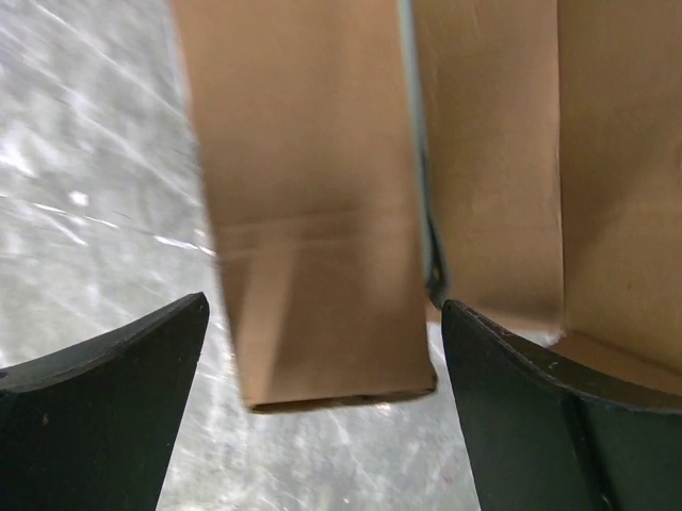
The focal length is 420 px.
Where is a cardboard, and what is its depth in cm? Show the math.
Pixel: (299, 84)
Edge pixels: (209, 208), (416, 182)
Apparent size = √((416 − 209)² + (208 − 182)²) = 209 px
True size ≈ 6.7 cm
Distance = focal length × true size / apparent size = 420 × 6.7 / 209 = 13.5 cm
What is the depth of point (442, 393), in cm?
22.5
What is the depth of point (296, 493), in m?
0.239
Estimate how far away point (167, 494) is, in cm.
24.0
